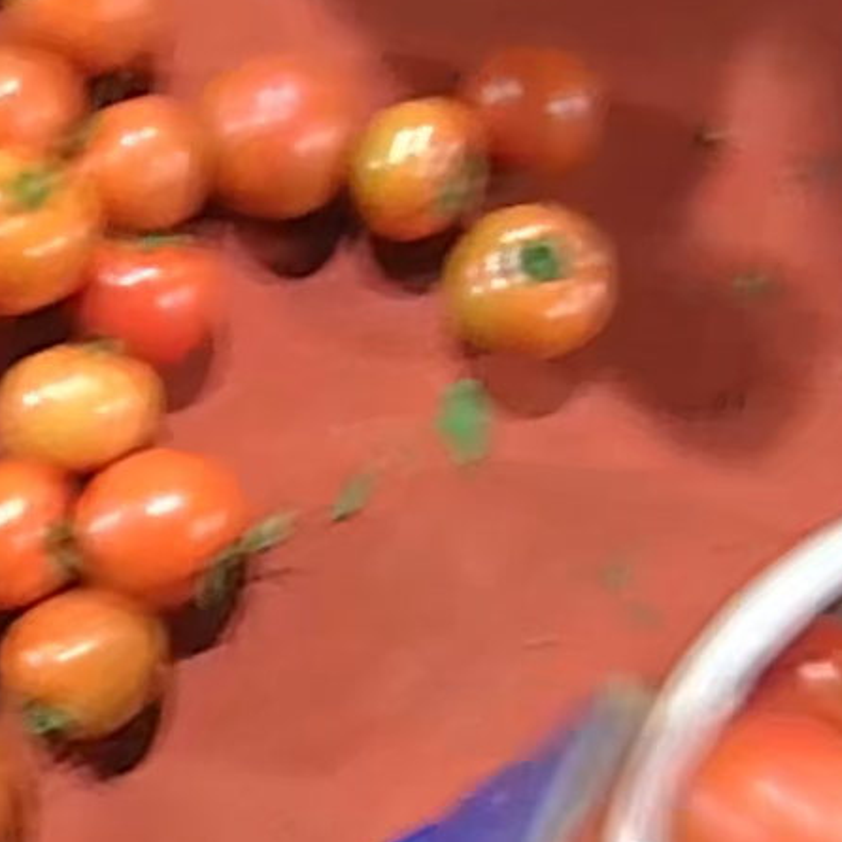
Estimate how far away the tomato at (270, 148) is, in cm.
60.7
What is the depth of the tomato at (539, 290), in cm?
61.2
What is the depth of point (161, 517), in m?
0.555
